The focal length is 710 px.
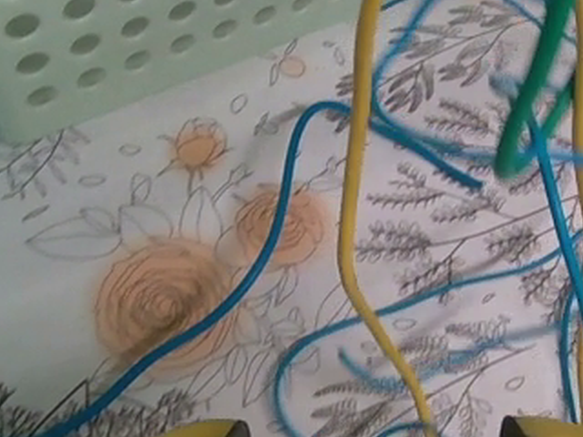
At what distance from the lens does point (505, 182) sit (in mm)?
242

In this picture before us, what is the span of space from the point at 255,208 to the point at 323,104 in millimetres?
47

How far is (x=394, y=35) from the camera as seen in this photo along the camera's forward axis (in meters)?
0.27

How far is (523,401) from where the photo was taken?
0.20m

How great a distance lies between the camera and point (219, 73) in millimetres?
250

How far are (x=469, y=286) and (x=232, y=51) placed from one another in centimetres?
11.1

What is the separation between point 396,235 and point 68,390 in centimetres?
10.5

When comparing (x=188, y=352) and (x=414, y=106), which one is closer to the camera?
(x=188, y=352)

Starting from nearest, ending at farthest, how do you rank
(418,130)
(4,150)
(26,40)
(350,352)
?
(26,40)
(350,352)
(4,150)
(418,130)

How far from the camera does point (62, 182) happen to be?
0.732 feet

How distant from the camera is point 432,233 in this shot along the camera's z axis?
228mm

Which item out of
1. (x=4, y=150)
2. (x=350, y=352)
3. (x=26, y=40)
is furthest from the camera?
(x=4, y=150)

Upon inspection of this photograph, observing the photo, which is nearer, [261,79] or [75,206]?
[75,206]

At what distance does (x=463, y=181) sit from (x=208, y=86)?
0.09 m

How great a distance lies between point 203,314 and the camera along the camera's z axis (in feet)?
0.68

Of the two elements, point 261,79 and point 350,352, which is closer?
point 350,352

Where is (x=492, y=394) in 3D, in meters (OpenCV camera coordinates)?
(0.059, 0.051, 0.204)

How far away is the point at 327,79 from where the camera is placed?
0.25 metres

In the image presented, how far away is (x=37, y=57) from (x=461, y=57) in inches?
6.00

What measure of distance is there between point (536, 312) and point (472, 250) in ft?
0.09

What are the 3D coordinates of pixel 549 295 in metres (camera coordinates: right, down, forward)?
(0.082, 0.025, 0.221)

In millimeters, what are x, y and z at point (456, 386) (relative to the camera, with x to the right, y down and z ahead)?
(48, 49, 204)

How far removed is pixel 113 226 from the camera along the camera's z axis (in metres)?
0.22
